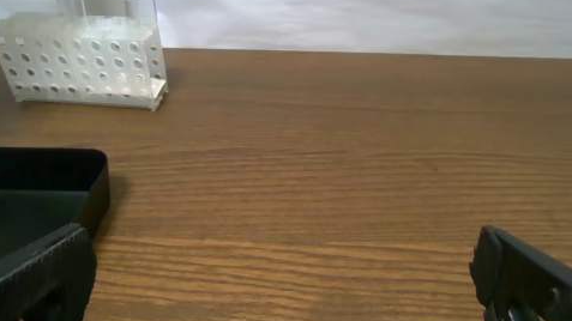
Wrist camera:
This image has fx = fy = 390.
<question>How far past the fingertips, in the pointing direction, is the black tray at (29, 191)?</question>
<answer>The black tray at (29, 191) is 0.201 metres ahead.</answer>
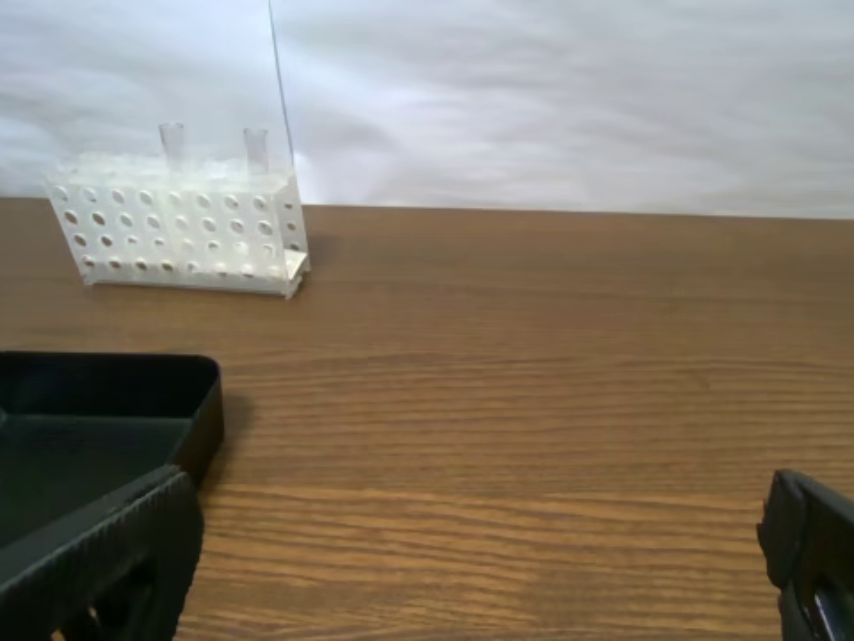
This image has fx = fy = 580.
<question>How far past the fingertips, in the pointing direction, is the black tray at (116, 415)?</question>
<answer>The black tray at (116, 415) is 0.201 metres ahead.</answer>
